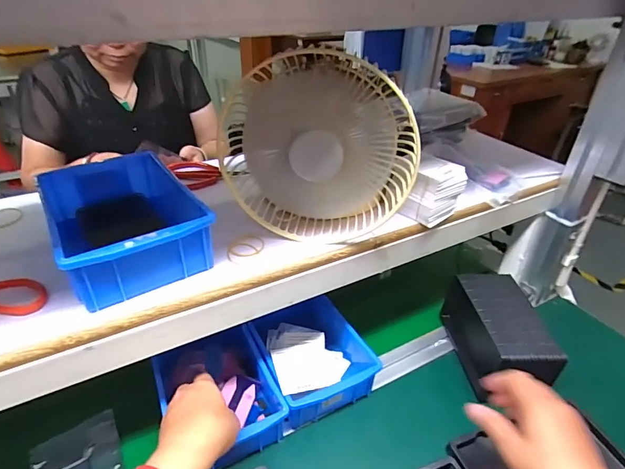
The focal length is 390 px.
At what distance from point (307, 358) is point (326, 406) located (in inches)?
2.47

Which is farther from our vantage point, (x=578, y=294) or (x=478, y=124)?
(x=478, y=124)

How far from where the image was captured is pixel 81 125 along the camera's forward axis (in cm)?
84.9

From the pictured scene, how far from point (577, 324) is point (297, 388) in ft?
1.557

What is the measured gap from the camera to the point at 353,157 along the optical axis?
0.425m

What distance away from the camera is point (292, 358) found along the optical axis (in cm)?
49.6

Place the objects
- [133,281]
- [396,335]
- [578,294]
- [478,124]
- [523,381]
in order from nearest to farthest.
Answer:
[133,281] → [523,381] → [396,335] → [578,294] → [478,124]

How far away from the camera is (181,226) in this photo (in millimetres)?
336

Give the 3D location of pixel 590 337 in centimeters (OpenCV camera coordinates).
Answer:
(43.0, 15.9, 61.3)

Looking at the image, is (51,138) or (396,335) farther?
(51,138)

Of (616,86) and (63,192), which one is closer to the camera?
(63,192)

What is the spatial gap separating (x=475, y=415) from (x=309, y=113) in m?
0.351

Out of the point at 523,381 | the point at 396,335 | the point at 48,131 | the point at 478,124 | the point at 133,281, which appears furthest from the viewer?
the point at 478,124

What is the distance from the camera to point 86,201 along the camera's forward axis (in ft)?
1.482

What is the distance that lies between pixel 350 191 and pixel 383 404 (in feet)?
1.004

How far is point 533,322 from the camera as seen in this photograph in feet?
1.750

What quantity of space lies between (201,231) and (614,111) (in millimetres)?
538

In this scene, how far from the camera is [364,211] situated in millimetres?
446

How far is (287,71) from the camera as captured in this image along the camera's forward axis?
37.5 centimetres

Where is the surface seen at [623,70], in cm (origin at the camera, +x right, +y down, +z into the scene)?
(38.6, -20.4, 49.3)

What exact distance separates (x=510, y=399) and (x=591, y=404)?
1.050ft

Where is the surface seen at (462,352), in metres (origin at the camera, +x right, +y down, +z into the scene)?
(0.225, 0.178, 0.590)

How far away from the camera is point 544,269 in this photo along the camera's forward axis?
668 millimetres
